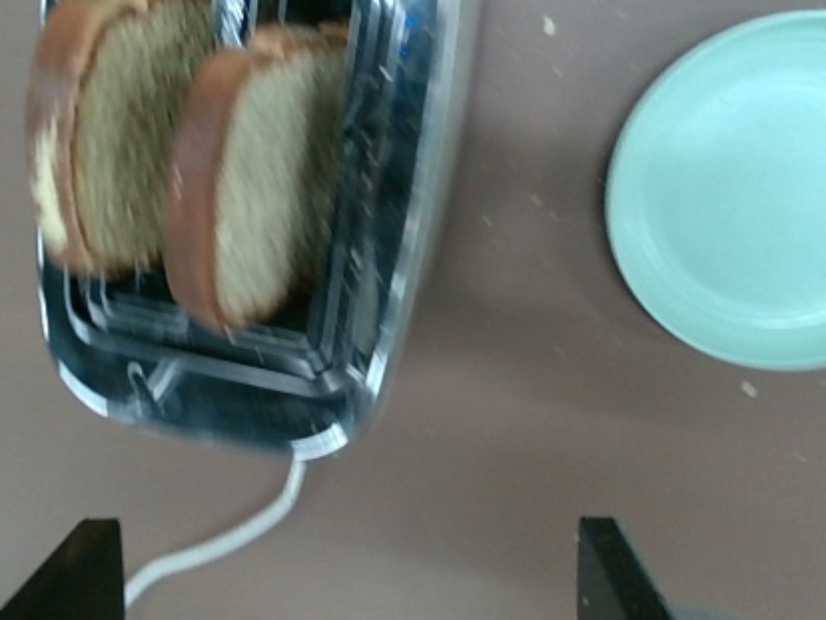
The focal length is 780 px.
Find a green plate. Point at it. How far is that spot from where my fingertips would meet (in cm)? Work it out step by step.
Where the fingertips would meet: at (353, 533), depth ≈ 16.4 cm
Green plate: at (805, 198), depth ≈ 43.0 cm
Forward = object depth - fingertip depth = 43.0 - 16.4 = 26.6 cm
Right of the fingertips ≈ 23.6 cm
Down from the fingertips ≈ -8.7 cm
Straight-line distance = sqrt(forward^2 + right^2 + down^2) = sqrt(26.6^2 + 23.6^2 + (-8.7)^2) = 36.6 cm
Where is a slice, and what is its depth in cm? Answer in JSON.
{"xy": [122, 48], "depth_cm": 25.7}
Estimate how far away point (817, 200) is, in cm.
42.9
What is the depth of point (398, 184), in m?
0.28
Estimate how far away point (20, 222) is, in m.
0.52
